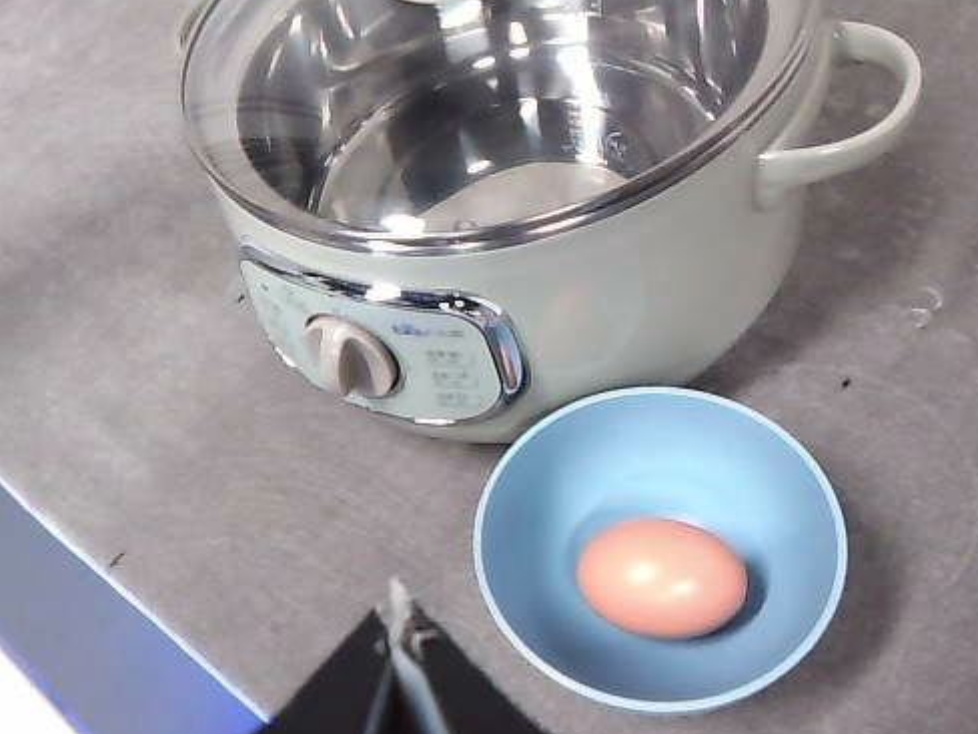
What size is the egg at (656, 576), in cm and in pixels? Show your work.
Real size ≈ 5.8 cm
Opposite edges: (580, 557), (744, 598)
Size in pixels = √((744 - 580)² + (598 - 557)²) = 169 px
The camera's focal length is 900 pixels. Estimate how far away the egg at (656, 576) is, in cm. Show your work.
Depth = focal length × real size / size in pixels = 900 × 5.8 / 169 = 30.9 cm
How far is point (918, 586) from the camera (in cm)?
33.1
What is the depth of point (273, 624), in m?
0.384
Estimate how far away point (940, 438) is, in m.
0.358
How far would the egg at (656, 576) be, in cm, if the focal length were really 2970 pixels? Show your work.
Depth = focal length × real size / size in pixels = 2970 × 5.8 / 169 = 101.9 cm
